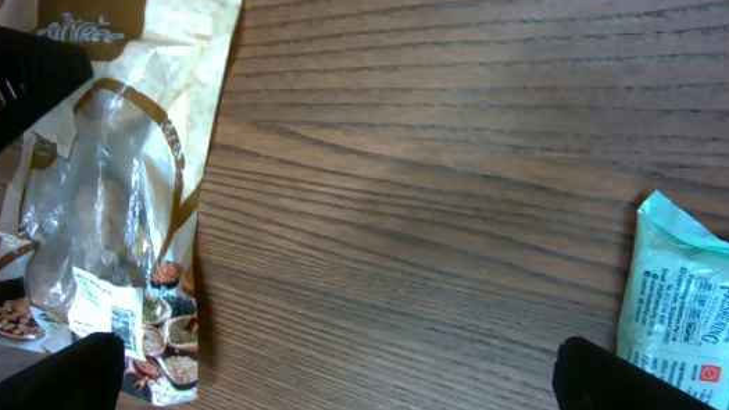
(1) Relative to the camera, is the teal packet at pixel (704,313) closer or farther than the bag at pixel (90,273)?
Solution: closer
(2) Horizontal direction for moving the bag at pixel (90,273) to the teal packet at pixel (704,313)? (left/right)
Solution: right
